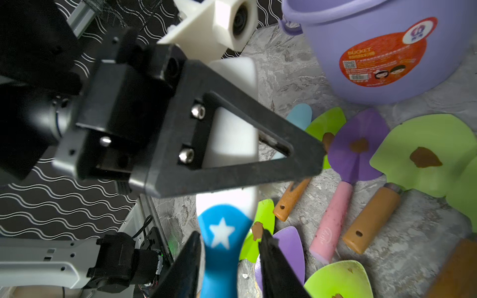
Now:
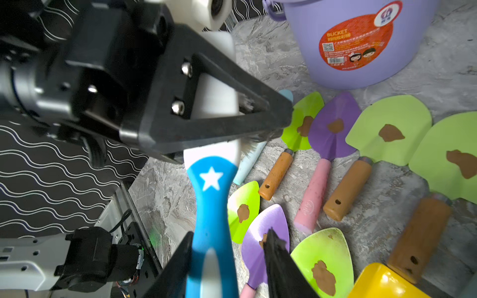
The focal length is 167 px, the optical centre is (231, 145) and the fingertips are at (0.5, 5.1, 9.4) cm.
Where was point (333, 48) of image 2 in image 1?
[356, 65]
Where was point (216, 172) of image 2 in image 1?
[227, 226]
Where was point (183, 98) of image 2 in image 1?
[193, 144]
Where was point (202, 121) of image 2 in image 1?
[212, 171]
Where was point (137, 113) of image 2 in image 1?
[145, 164]
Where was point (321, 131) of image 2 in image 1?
[342, 151]
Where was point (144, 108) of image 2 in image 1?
[152, 159]
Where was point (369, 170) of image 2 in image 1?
[396, 200]
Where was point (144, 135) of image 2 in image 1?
[151, 187]
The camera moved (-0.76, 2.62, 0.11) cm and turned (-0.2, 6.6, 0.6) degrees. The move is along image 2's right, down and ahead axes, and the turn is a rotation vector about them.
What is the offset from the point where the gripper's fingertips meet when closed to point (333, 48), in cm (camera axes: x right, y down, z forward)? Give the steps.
Match in image 1: (356, 65)
Lens distortion: small, but non-square pixels can throw off triangulation
Depth by eye ≈ 22.1 cm
Right of the camera ≈ 13.7 cm
Down from the camera ≈ -12.1 cm
Offset = (right, down, depth) − fingertips = (13.7, -12.1, 22.1) − (0.5, 5.1, 9.4) = (13.2, -17.2, 12.7) cm
Between the fingers? no
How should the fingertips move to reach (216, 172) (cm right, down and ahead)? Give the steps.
Match in image 1: (227, 226)
Lens distortion: small
Without the rotation = (227, 226) rotated by (0.2, -6.6, -0.6) degrees = (208, 226)
Parallax in y = 226 − 172 = 54 px
Pixels from centre = 226 − 145 = 81 px
Depth = (focal length × move down − pixels from centre × move ahead) ÷ parallax = (167 × 2.62 − 81 × 0.11) ÷ 54 = (437.54 − 8.91) ÷ 54 = 428.63 ÷ 54 = 7.9 cm
Right of the camera = (x − centre x) × depth ÷ focal length = (216 − 231) × 7.9 ÷ 167 = -0.7 cm
Down from the camera = (y − centre y) × depth ÷ focal length = (172 − 145) × 7.9 ÷ 167 = 1.3 cm
Offset = (right, down, depth) − fingertips = (-0.7, 1.3, 7.9) − (0.5, 5.1, 9.4) = (-1.2, -3.8, -1.5) cm
Between the fingers? no
